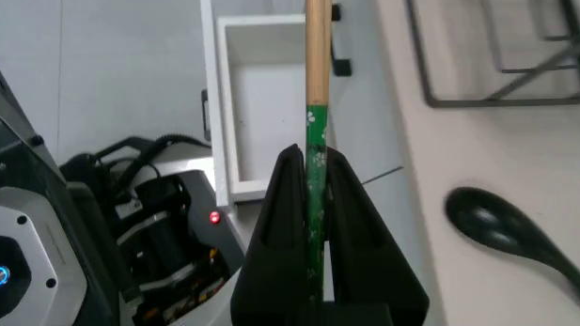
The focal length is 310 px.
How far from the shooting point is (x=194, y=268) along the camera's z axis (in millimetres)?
752

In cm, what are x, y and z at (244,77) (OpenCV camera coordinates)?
(-9.6, -18.2, 65.3)

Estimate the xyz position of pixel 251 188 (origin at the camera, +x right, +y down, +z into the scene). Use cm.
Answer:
(-6.2, 4.1, 49.4)

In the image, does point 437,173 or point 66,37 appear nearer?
point 437,173

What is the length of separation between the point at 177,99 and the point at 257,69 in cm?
46.7

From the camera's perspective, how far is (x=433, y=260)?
20.2cm

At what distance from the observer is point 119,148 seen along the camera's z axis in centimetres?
77.8

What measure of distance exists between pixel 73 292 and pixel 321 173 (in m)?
0.25

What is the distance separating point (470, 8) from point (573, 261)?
0.649ft

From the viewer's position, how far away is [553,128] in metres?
0.23

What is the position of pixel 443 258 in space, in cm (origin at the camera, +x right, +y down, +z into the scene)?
(10.2, 6.4, 20.2)

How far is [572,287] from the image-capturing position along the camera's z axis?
206 mm

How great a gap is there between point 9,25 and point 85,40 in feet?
0.88

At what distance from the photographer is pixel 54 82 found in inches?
39.66

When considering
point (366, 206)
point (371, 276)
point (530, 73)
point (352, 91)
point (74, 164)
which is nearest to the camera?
point (371, 276)

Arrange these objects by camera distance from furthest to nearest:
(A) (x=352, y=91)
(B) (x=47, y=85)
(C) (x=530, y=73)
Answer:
(B) (x=47, y=85), (A) (x=352, y=91), (C) (x=530, y=73)

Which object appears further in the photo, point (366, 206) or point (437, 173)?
point (437, 173)

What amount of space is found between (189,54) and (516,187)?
102.0cm

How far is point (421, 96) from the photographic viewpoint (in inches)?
8.73

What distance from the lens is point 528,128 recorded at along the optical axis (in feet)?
0.74

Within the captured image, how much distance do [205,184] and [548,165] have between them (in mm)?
654

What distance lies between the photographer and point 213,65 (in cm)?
48.9

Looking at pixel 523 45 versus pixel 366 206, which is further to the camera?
pixel 523 45
